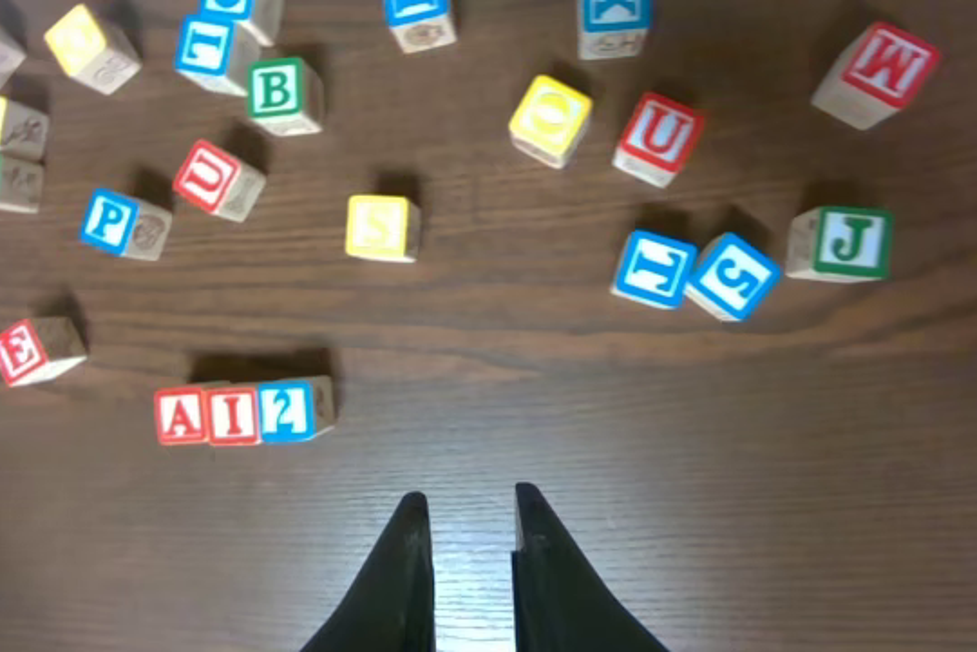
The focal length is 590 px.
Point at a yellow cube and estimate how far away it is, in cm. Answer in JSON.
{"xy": [382, 232], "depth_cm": 29.4}
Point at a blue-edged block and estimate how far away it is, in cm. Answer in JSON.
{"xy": [655, 263], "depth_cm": 27.1}
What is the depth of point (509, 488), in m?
0.314
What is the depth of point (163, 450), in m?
0.349
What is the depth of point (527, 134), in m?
0.282
